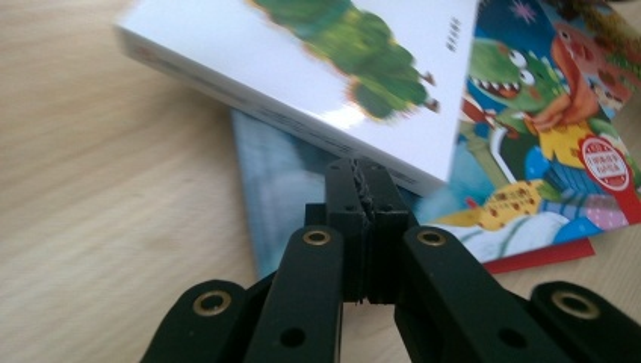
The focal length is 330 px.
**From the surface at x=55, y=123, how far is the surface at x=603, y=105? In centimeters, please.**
30.8

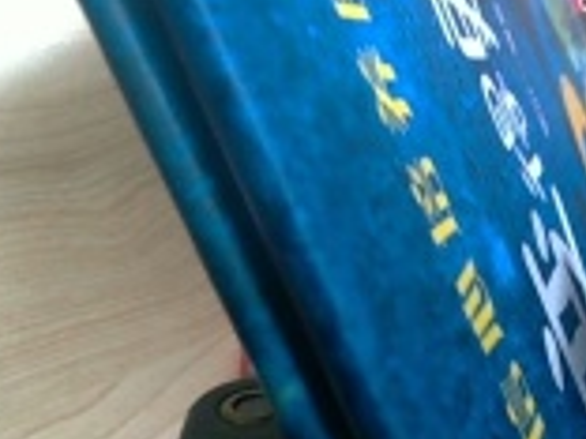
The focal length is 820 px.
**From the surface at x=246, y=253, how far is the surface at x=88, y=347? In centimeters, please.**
19.7

